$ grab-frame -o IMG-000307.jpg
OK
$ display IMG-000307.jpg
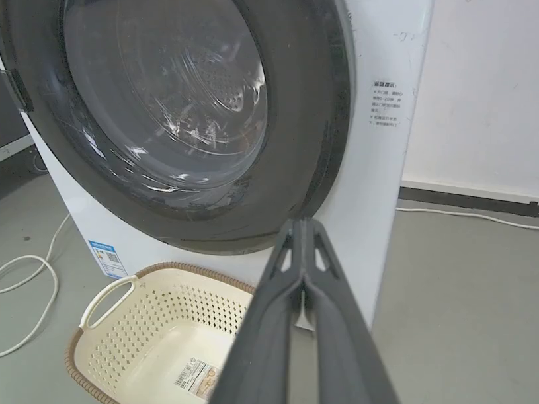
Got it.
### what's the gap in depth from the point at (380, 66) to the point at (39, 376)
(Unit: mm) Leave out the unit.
302

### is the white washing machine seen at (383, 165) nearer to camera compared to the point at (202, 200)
Yes.

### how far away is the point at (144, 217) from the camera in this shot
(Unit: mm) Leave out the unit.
525

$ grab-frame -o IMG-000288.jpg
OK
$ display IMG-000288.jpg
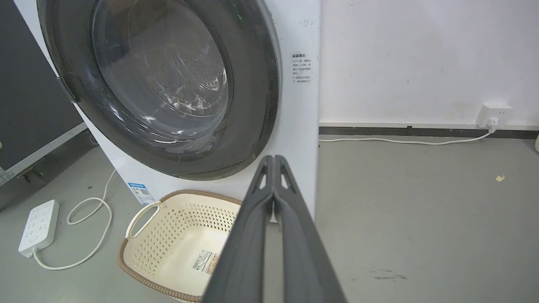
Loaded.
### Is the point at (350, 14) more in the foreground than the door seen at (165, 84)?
No.

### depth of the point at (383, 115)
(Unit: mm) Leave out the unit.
880

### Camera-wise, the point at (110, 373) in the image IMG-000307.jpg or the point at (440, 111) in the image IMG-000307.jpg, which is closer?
point at (110, 373) in the image IMG-000307.jpg

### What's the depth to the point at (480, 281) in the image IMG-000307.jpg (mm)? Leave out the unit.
695

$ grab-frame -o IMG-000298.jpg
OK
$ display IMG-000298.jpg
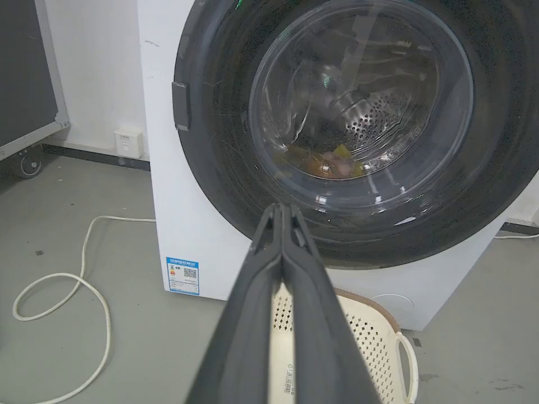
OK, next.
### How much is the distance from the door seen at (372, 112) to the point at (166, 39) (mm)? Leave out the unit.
304

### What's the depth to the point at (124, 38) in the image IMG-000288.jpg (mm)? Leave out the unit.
402

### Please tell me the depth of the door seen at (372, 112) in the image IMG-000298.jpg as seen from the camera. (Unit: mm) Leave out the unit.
406

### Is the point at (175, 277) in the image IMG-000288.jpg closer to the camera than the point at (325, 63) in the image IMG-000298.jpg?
No.

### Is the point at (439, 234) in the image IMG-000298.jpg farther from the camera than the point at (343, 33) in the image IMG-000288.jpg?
No.

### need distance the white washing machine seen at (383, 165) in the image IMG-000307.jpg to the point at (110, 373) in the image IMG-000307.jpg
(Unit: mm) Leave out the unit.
552

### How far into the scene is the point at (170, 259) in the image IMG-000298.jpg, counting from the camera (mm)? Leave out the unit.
582

